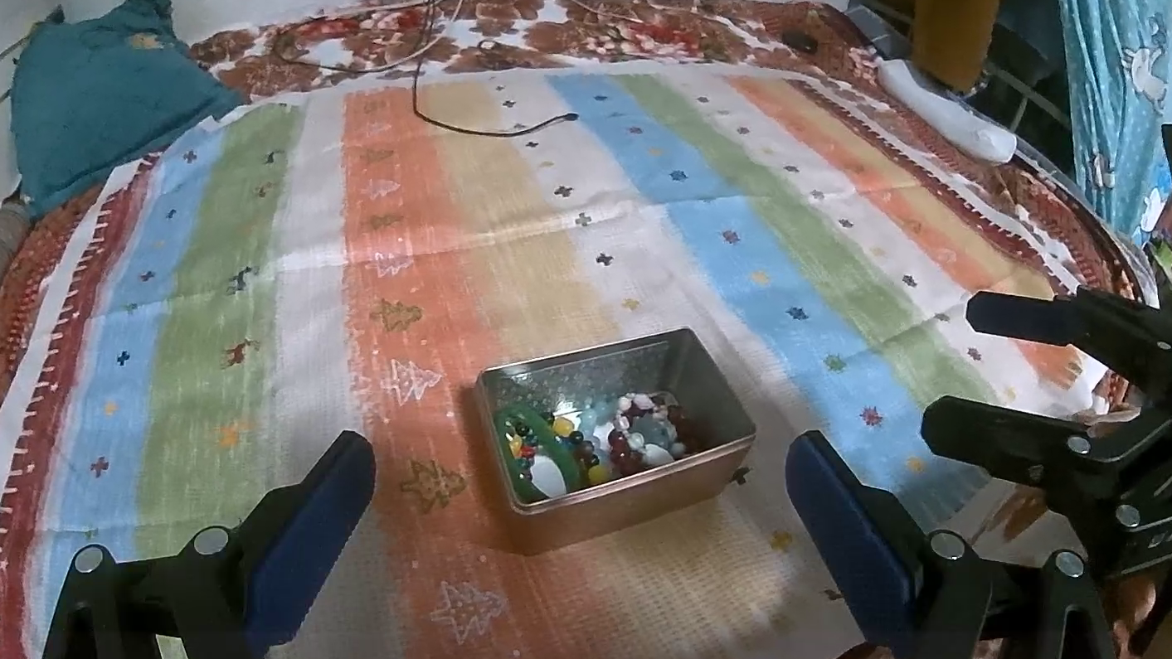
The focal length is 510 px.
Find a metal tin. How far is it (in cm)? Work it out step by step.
Location: (669, 361)
Edge pixels: (592, 347), (642, 521)
Apparent span = sqrt((642 - 592)^2 + (521 - 347)^2) = 181 px
Real span: about 10.9 cm
Distance from the camera = focal length * real span / apparent span = 510 * 10.9 / 181 = 30.7 cm
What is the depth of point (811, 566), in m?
0.254
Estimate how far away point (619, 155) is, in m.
0.603
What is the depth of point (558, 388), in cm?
31.5
